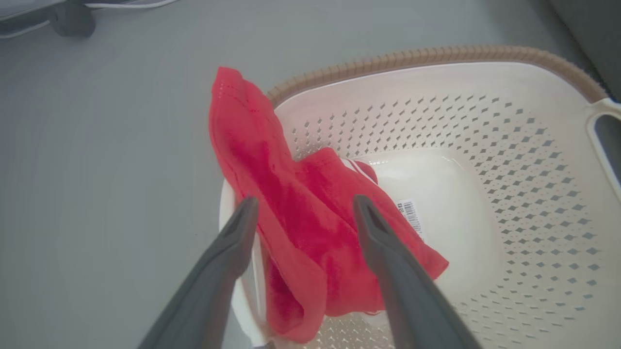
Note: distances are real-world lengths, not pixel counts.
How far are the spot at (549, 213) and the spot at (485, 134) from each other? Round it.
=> around 10 centimeters
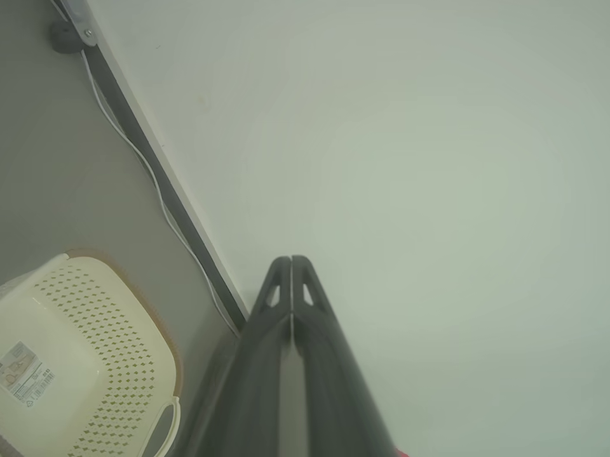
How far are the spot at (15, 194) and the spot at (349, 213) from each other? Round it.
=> around 65 centimeters
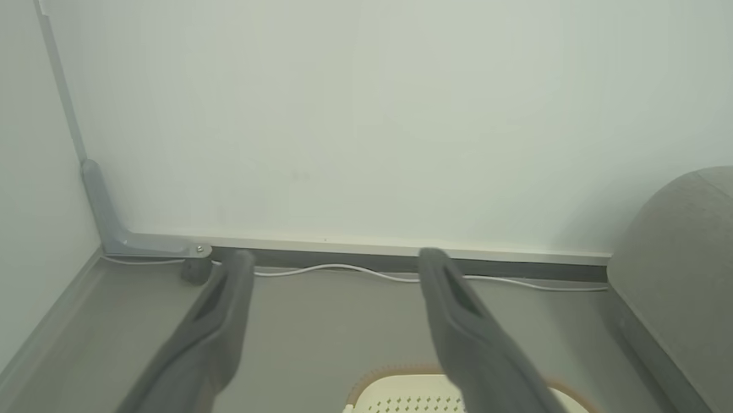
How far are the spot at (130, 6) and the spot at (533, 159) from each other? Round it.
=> around 72 centimeters
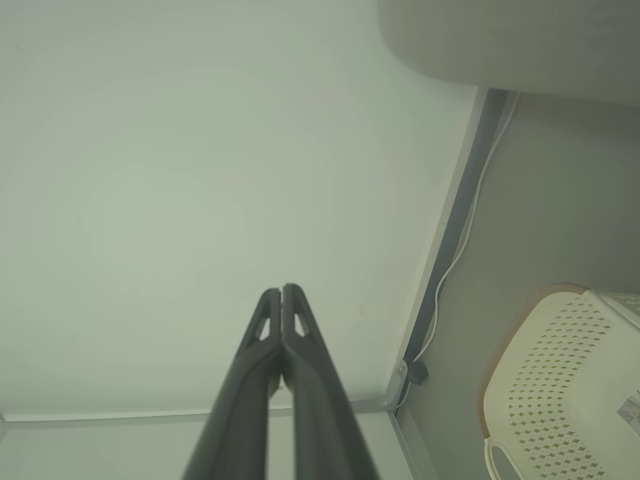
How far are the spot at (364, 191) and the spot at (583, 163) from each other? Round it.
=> around 37 centimeters
